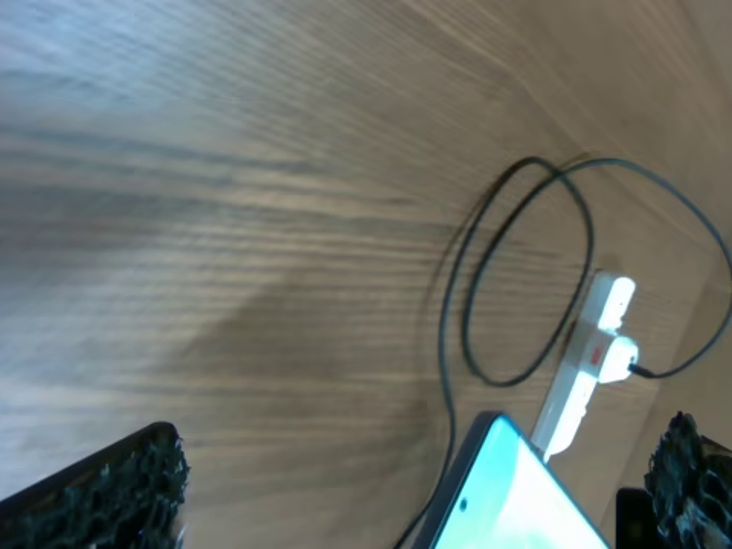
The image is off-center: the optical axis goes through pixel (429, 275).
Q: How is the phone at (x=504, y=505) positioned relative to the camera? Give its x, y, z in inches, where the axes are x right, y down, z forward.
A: (1.0, 3.2, 6.8)
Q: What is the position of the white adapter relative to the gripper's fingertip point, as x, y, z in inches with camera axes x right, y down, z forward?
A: (6.8, 1.6, 15.5)
